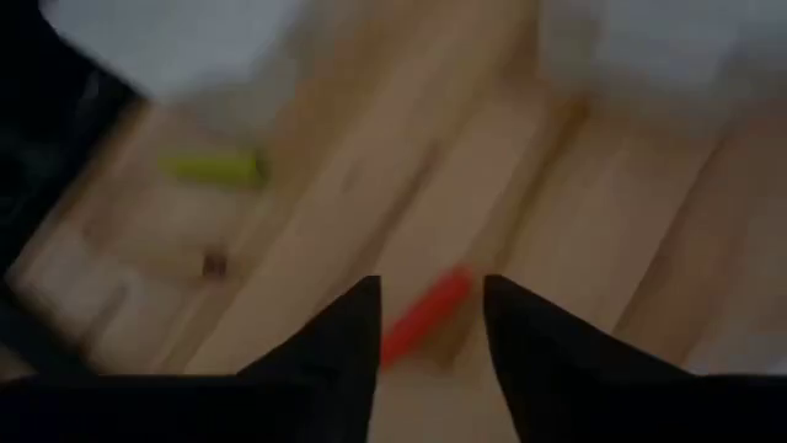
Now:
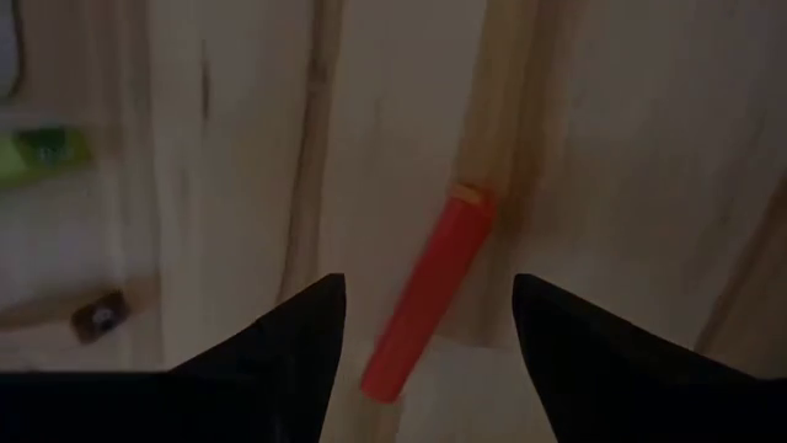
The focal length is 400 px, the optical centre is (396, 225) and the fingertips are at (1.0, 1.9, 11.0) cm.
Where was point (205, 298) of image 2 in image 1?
[280, 281]
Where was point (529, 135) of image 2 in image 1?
[508, 247]
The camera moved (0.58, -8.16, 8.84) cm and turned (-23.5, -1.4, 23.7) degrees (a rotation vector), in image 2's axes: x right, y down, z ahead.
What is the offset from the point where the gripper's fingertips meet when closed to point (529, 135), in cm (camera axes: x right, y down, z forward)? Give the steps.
Same point in image 1: (508, 247)
Lens distortion: small
Corrected for the turn = (508, 247) rotated by (23.5, 1.4, -23.7) degrees = (492, 25)
Disparity in y = 25 - 135 = -110 px
Pixels from centre = 25 - 225 = -200 px
Depth = (focal length · move down - pixels from centre · move ahead) / disparity = (400 · (-8.16) - (-200) · 8.84) / (-110) = (-3264 - (-1768)) / (-110) = -1496 / (-110) = 13.6 cm
Right of the camera = (x - centre x) · depth / focal length = (529 - 396) · 13.6 / 400 = 4.5 cm
Down from the camera = (y - centre y) · depth / focal length = (135 - 225) · 13.6 / 400 = -3.1 cm
Offset = (right, down, depth) - fingertips = (4.5, -3.1, 13.6) - (1.0, 1.9, 11.0) = (3.5, -5.0, 2.6) cm
If I closed now, would that point be between the fingertips? no
